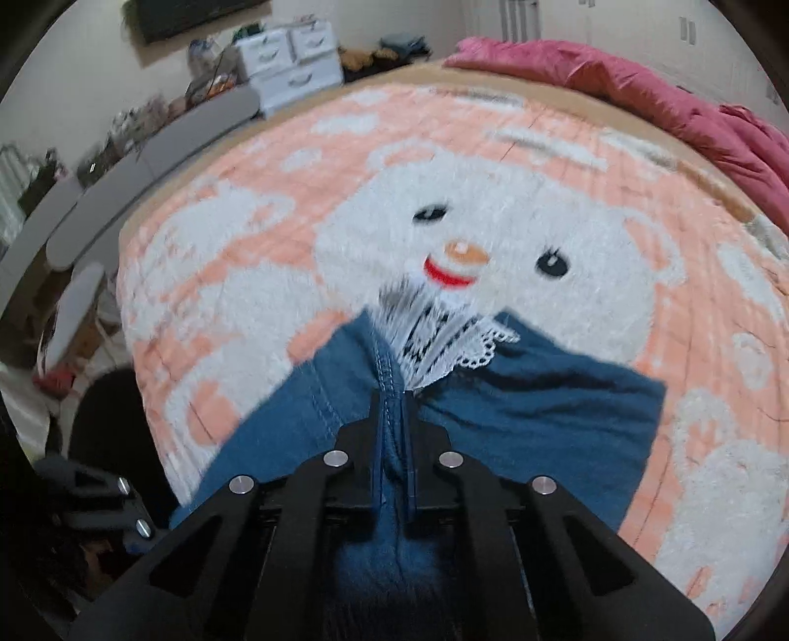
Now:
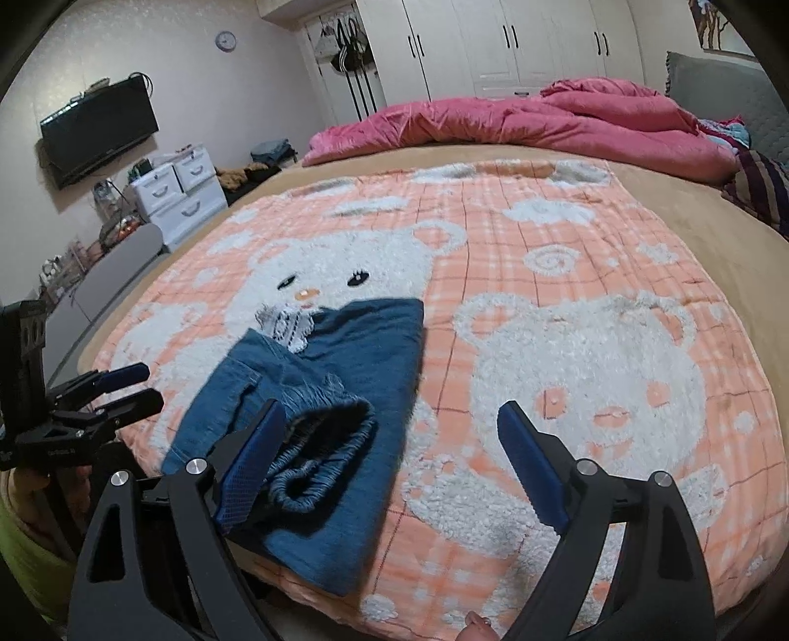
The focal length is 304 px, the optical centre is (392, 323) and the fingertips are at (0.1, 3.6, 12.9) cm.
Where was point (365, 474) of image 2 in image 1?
out of view
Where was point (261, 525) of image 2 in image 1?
out of view
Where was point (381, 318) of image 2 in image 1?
[616, 410]
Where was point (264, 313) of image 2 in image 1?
[398, 294]
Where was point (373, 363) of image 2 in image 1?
[590, 497]
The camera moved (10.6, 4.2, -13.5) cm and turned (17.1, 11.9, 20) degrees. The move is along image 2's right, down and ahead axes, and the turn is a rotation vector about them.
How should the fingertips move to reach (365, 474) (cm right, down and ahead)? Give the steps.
Match in image 1: out of view, so can't triangulate
Depth ≈ 16.7 cm
Right of the camera ≈ -1.6 cm
Down from the camera ≈ 9.1 cm
Offset = (right, down, depth) − fingertips = (-1.6, 9.1, 16.7) − (0.1, 3.6, 12.9) = (-1.7, 5.5, 3.8) cm
Between the fingers? no
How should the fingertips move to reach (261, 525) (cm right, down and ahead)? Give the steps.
Match in image 1: out of view, so can't triangulate
Depth ≈ 15.2 cm
Right of the camera ≈ -8.5 cm
Down from the camera ≈ 13.2 cm
Offset = (right, down, depth) − fingertips = (-8.5, 13.2, 15.2) − (0.1, 3.6, 12.9) = (-8.6, 9.6, 2.3) cm
Between the fingers? no
